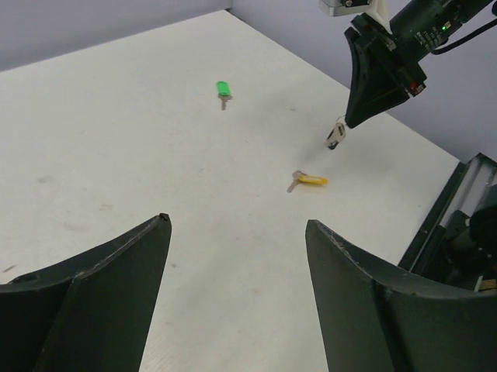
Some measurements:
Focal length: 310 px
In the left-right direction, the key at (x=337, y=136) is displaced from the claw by 129 mm right.
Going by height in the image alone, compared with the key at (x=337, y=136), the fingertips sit lower.
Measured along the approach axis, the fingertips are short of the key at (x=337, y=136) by 251 mm.
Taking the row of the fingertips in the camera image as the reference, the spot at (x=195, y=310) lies below it.
